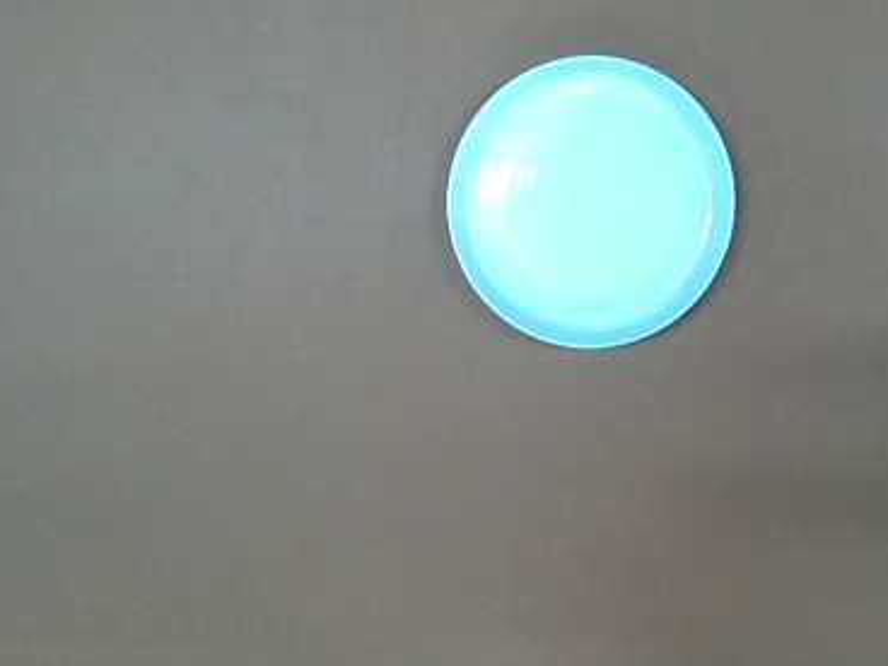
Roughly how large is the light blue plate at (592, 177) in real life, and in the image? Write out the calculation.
Actual size ≈ 18.4 cm
Edges: (591, 56), (591, 346)
Size in the image = 346 − 56 = 290 px
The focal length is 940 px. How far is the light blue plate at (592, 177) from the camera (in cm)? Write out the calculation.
Distance = focal length × actual size ÷ size in the image = 940 × 18.4 ÷ 290 = 59.6 cm
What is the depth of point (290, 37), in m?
0.61
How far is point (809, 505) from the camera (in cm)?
64.4
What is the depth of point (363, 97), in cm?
61.8
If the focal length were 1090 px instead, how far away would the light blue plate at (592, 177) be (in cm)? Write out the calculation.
Distance = focal length × actual size ÷ size in the image = 1090 × 18.4 ÷ 290 = 69.2 cm
